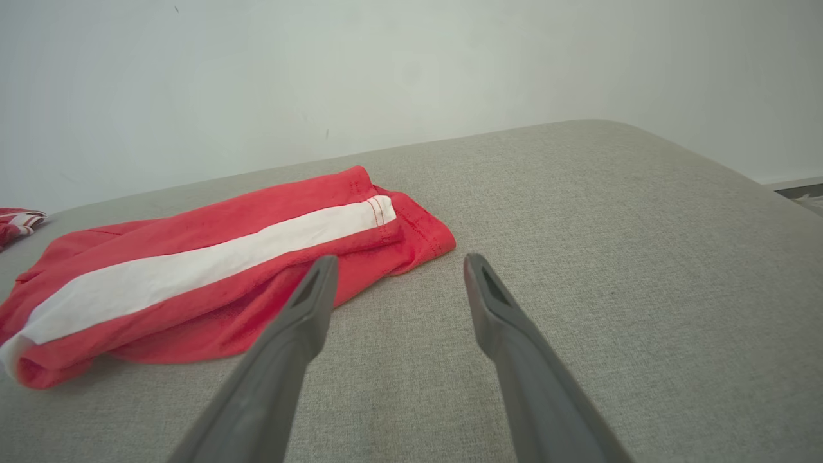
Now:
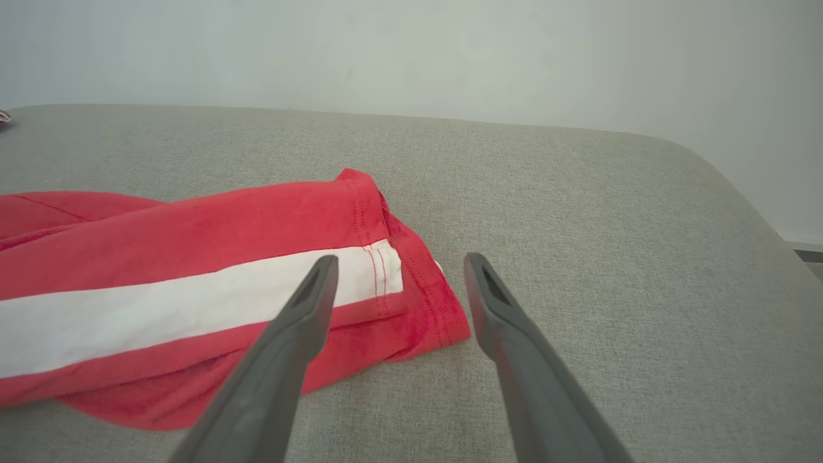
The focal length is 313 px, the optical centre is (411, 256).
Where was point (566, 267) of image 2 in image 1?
[521, 197]
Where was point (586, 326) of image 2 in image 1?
[543, 225]
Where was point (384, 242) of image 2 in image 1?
[376, 196]
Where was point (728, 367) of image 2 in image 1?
[662, 225]
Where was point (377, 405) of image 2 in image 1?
[395, 302]
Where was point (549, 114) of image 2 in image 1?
[495, 131]
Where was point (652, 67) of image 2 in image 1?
[563, 75]
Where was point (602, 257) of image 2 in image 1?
[547, 187]
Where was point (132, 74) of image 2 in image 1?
[144, 173]
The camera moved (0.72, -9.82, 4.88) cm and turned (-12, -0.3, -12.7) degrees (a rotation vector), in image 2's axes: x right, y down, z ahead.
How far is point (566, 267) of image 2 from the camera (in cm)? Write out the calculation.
In image 1: (521, 197)
Lens distortion: small
Corrected for the turn = (521, 197) rotated by (12, 0.3, 12.7) degrees = (547, 154)
Shift in y = 154 − 267 = -113 px
Pixels from centre = 154 − 256 = -102 px
Depth = (focal length × move down − pixels from centre × move ahead) ÷ shift = (313 × (-9.82) − (-102) × 4.88) ÷ (-113) = (-3073.66 − (-497.76)) ÷ (-113) = -2575.9 ÷ (-113) = 22.8 cm
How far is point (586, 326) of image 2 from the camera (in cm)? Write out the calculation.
In image 1: (543, 225)
Lens distortion: small
Corrected for the turn = (543, 225) rotated by (12, 0.3, 12.7) degrees = (561, 189)
Shift in y = 189 − 326 = -137 px
Pixels from centre = 189 − 256 = -67 px
Depth = (focal length × move down − pixels from centre × move ahead) ÷ shift = (313 × (-9.82) − (-67) × 4.88) ÷ (-137) = (-3073.66 − (-326.96)) ÷ (-137) = -2746.7 ÷ (-137) = 20.0 cm
